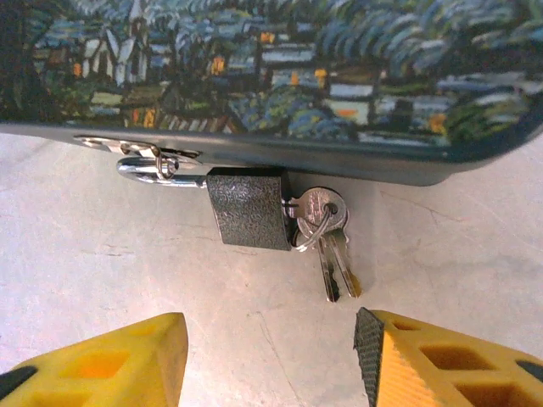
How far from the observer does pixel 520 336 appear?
103mm

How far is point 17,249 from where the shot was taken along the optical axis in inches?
7.57

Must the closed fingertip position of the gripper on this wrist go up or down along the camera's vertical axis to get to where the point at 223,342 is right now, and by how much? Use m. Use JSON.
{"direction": "down", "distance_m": 0.024}

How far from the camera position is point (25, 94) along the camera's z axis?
0.253 ft

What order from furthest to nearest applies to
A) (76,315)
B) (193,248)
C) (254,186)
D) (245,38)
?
1. (76,315)
2. (193,248)
3. (254,186)
4. (245,38)

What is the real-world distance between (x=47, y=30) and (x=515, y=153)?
0.134 meters

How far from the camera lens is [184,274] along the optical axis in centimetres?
14.9

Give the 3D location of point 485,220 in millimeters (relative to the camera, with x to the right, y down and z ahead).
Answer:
(71, 5, 107)

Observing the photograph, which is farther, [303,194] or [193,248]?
[193,248]

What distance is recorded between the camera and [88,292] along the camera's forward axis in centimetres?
17.0

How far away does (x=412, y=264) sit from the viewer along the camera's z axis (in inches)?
4.52

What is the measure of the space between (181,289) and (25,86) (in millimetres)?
99

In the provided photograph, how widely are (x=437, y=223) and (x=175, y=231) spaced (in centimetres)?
10.7

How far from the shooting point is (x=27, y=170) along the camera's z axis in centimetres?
19.1

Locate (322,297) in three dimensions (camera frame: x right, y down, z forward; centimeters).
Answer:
(2.1, 3.5, 12.6)

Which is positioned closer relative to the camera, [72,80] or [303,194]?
[72,80]

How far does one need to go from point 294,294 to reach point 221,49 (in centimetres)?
9.7

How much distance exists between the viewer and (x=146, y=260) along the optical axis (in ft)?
0.516

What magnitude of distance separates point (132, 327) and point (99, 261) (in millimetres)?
102

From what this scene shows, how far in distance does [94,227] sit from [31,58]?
11.0 centimetres

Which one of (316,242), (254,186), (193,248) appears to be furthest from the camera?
(193,248)

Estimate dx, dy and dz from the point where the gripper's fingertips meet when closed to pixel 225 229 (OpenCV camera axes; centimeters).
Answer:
(-1.6, -2.6, 2.5)

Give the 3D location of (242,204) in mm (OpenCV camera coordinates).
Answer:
(-8, 0, 108)

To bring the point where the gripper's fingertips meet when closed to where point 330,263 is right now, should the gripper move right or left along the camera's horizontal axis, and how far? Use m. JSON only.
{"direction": "right", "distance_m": 0.022}

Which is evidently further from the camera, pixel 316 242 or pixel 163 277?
pixel 163 277

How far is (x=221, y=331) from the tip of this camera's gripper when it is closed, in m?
0.056

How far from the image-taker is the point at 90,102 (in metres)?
0.070
